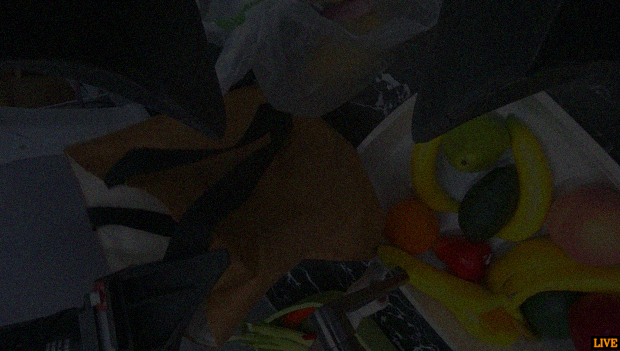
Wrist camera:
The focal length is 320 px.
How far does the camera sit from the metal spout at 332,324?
23.9cm.
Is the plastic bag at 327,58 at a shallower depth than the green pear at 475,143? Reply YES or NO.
YES.
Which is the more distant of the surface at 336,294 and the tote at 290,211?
The surface at 336,294.
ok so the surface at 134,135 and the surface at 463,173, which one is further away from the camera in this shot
The surface at 463,173.
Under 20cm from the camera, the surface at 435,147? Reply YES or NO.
NO.
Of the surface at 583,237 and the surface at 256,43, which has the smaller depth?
The surface at 256,43.
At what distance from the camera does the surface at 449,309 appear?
44.4cm.
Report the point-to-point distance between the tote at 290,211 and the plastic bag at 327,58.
14.7cm.
